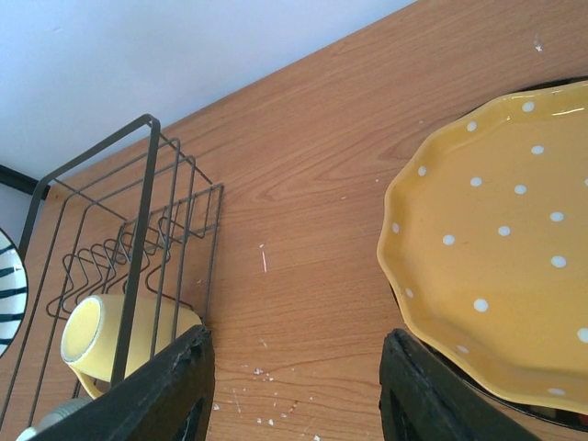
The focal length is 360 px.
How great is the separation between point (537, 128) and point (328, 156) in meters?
0.19

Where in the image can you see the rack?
(137, 220)

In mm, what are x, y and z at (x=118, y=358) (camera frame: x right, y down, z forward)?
(-129, 103, 262)

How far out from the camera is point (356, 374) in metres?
0.28

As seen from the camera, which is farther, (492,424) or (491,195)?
(491,195)

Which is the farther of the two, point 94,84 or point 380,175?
point 94,84

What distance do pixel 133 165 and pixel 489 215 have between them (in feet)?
1.86

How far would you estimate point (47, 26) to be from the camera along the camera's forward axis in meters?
0.45

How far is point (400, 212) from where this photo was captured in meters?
0.25

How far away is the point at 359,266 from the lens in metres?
0.31

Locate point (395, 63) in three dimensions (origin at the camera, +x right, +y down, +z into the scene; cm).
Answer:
(10.8, -16.5, 38.0)

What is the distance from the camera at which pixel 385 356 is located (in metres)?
0.09

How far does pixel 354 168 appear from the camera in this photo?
357 millimetres

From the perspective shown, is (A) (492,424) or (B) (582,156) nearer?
(A) (492,424)

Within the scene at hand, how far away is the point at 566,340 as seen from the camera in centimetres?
17.9

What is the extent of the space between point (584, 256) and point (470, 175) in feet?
0.27

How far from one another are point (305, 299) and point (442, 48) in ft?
0.92

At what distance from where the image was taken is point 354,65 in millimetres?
414

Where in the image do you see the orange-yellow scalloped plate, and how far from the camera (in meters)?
(497,240), 0.217 meters
